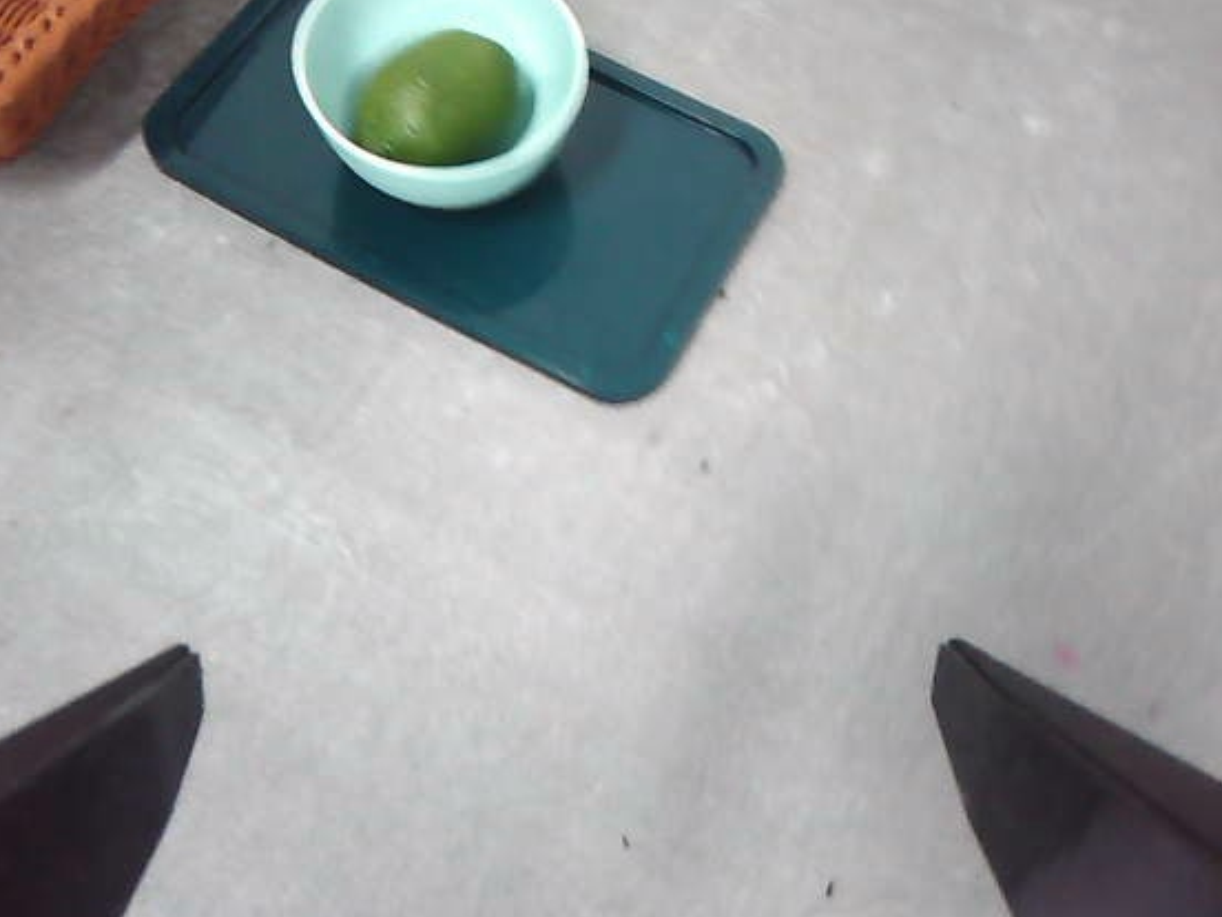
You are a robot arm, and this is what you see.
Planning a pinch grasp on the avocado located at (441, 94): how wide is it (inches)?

2.5 inches.

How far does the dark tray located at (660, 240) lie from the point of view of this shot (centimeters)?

45.8 centimeters.

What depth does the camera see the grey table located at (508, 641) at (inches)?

15.3 inches.

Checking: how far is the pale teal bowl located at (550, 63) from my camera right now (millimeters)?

438 millimeters.

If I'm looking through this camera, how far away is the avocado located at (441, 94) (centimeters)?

41.0 centimeters.

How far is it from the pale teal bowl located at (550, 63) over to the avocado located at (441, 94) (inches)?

2.2 inches.

